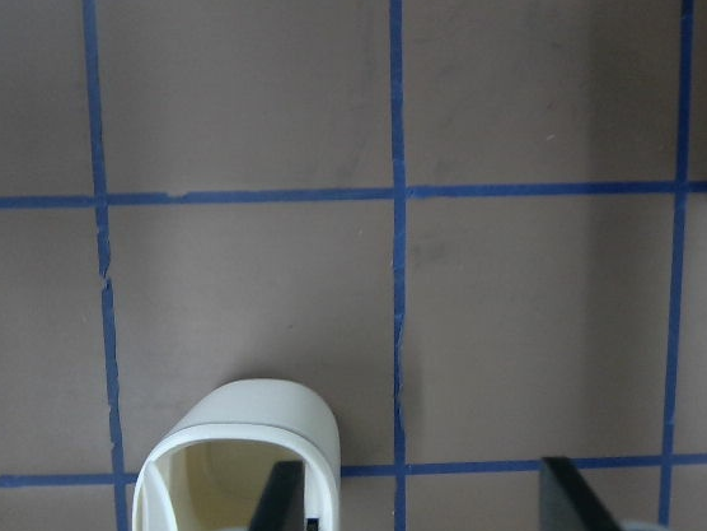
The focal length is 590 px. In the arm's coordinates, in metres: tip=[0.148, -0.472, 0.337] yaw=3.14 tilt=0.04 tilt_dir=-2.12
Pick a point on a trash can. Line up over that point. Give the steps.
Trash can: at (202, 478)
Spot straight below the gripper: (384, 319)
Offset right in the image ≈ -0.155 m
Offset up in the image ≈ -0.130 m
Image right, in the arm's axes = (cos(yaw), sin(yaw)) = (cos(3.14), sin(3.14)) = (-1.000, 0.002)
Image up, in the arm's axes = (-sin(yaw), cos(yaw)) = (-0.002, -1.000)
Move = offset right × image right + offset up × image up = -0.155 × (-1.000, 0.002) + (-0.130) × (-0.002, -1.000) = (0.155, 0.130) m
Goal = tip + move = (0.148, -0.472) + (0.155, 0.130) = (0.303, -0.342) m
Distance to move = √(0.155² + 0.130²) = 0.202 m
Lined up before the move (within 0.02 m)? 0.202 ≥ 0.02, so no
